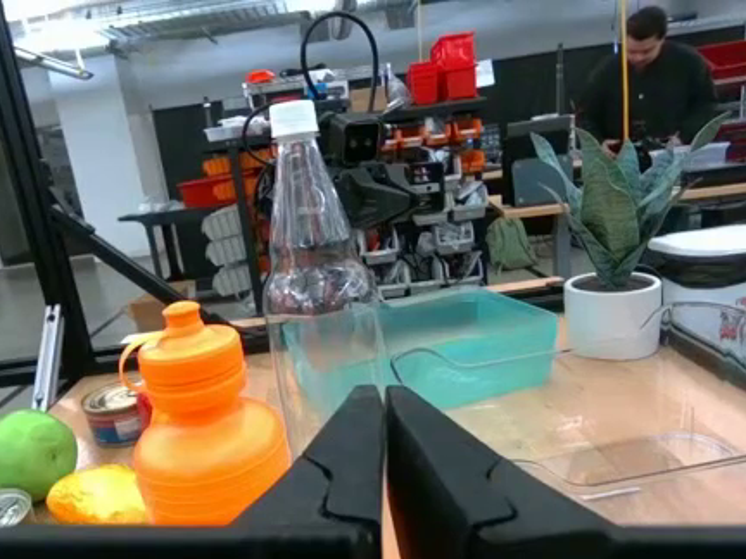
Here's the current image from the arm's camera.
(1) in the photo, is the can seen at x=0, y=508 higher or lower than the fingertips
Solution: The can seen at x=0, y=508 is lower in the photo.
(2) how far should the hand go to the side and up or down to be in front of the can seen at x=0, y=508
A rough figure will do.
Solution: The end effector points straight at the can seen at x=0, y=508 after shifting 25cm to the left and 23cm down.
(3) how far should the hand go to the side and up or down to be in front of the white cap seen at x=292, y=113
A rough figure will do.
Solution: The end effector points straight at the white cap seen at x=292, y=113 after shifting 3cm to the left and 5cm up.
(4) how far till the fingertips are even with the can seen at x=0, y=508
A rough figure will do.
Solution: Only counting the approach direction, the can seen at x=0, y=508 is forward of the fingertip plane by 24cm.
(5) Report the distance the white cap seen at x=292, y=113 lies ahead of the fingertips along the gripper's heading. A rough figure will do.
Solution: The fingertips would come level with the white cap seen at x=292, y=113 after a forward move of 29cm.
